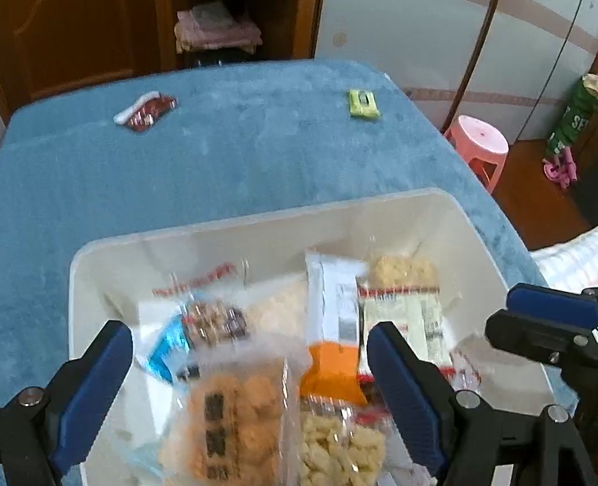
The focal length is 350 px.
Is the camera more than 0.94 m away from pixel (234, 93)? Return a boolean.
false
The dark red packet at pixel (146, 111) — depth? No need to be exact.
Around 0.42 m.
Give me the range from the camera to the small green packet at pixel (363, 102). No need to be exact.
It's 0.49 m away.
Along the viewing direction, how far away is the blue-edged wrapper at pixel (168, 349)? No need to be exact.
Somewhere near 0.24 m.
Work out how far the white bin at pixel (111, 258) is from the camera's viewpoint. No need to be exact.
Approximately 0.22 m.
If you measured straight from the dark red packet at pixel (146, 111) to the desk at pixel (146, 195) with a ruler, what would you get? No need to be exact.
The distance is about 0.15 m.
